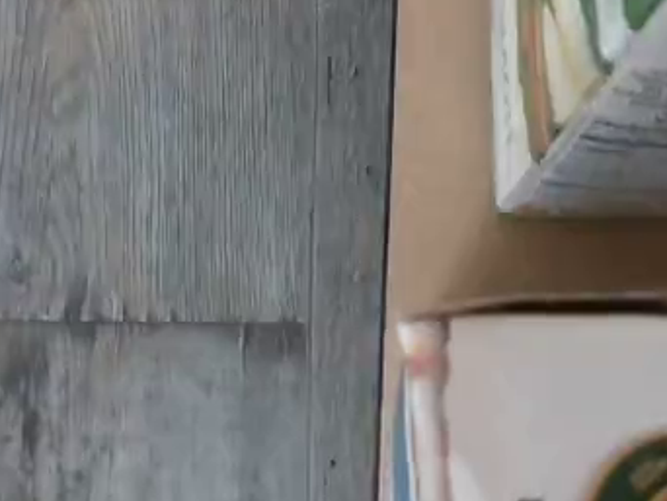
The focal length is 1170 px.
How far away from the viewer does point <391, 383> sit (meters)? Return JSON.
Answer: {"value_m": 0.318}
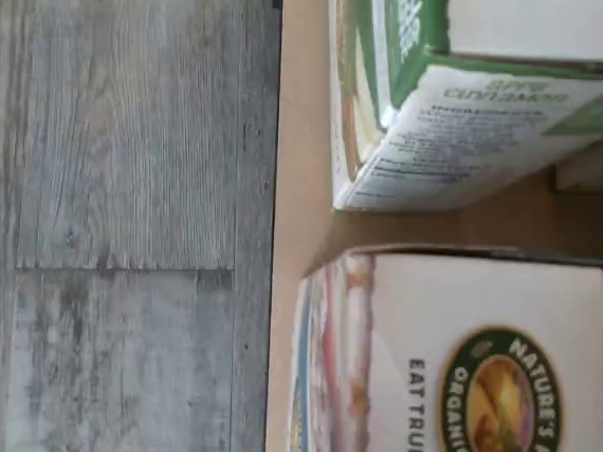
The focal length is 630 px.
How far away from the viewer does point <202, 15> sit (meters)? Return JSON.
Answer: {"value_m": 0.417}
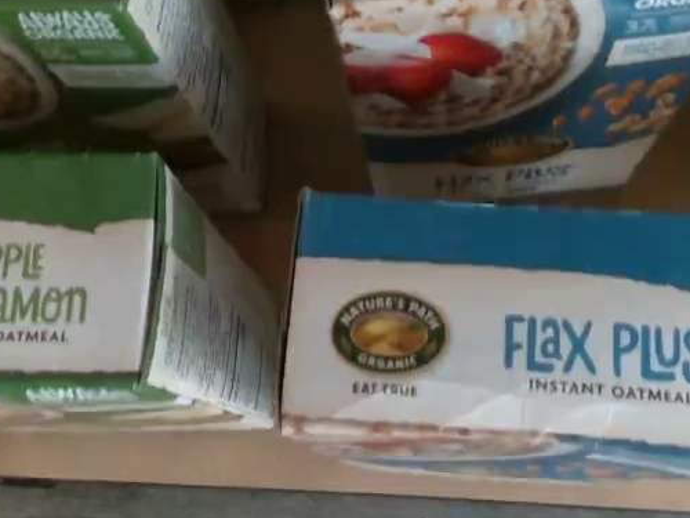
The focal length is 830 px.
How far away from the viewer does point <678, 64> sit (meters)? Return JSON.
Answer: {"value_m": 0.282}
